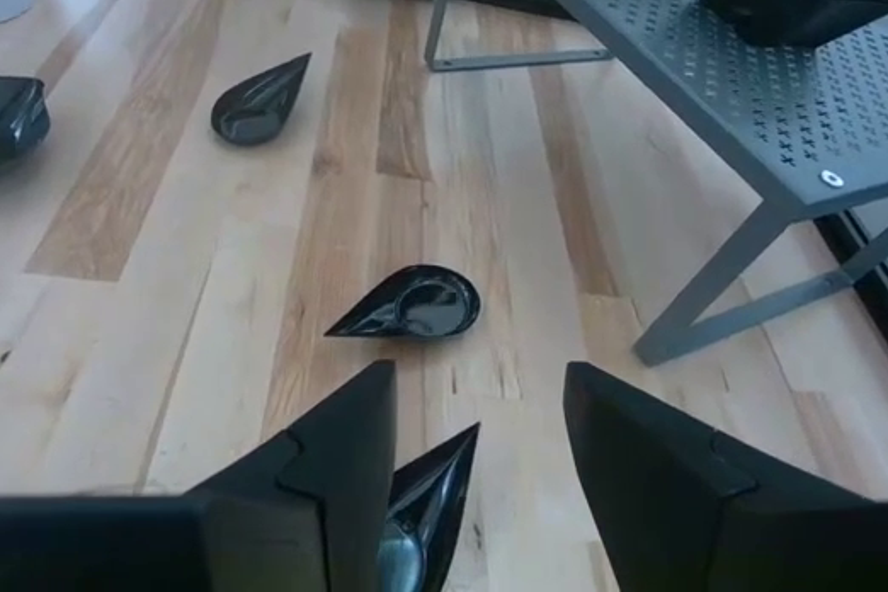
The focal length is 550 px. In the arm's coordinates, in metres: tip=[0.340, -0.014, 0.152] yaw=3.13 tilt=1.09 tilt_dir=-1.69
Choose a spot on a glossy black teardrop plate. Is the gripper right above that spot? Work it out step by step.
Glossy black teardrop plate: pixel (422, 305)
Going straight down, the gripper lands at: (376, 584)
Gap right in the picture ≈ 0.013 m
Gap up in the picture ≈ 0.134 m
Picture right, in the arm's axes = (cos(yaw), sin(yaw)) = (cos(3.13), sin(3.13)) = (-1.000, 0.012)
Picture up, in the arm's axes = (-sin(yaw), cos(yaw)) = (-0.012, -1.000)
Move = gap right * picture right + gap up * picture up = 0.013 * (-1.000, 0.012) + 0.134 * (-0.012, -1.000) = (-0.015, -0.134) m
Target = tip + move = (0.340, -0.014) + (-0.015, -0.134) = (0.325, -0.148) m
Length of the move = sqrt((-0.015)^2 + (-0.134)^2) = 0.135 m
Lined up (within 0.02 m)? 0.135 >= 0.02, so no
